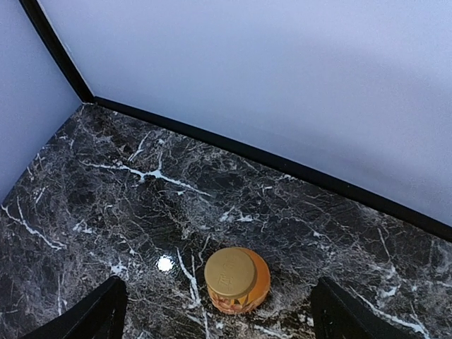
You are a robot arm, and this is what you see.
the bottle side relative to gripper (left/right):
right
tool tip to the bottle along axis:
5.9 cm
